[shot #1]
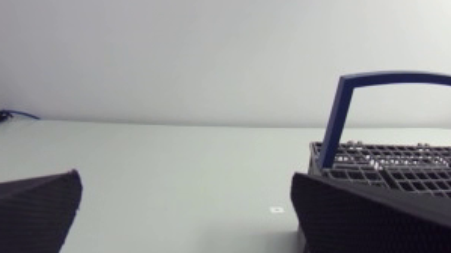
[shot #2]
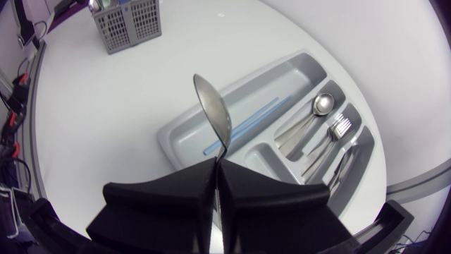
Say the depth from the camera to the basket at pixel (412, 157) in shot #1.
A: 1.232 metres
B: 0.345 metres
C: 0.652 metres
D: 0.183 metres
B: 0.345 metres
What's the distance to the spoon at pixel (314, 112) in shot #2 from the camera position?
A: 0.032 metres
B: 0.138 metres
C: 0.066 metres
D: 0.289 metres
D: 0.289 metres
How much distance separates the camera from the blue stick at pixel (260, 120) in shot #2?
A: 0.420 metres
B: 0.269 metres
B: 0.269 metres
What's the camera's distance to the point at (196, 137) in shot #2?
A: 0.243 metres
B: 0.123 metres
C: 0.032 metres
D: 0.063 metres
A: 0.243 metres
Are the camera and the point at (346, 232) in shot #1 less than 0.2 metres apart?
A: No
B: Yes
B: Yes
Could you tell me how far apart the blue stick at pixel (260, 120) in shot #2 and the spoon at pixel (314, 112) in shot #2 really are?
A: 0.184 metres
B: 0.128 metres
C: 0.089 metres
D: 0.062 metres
B: 0.128 metres
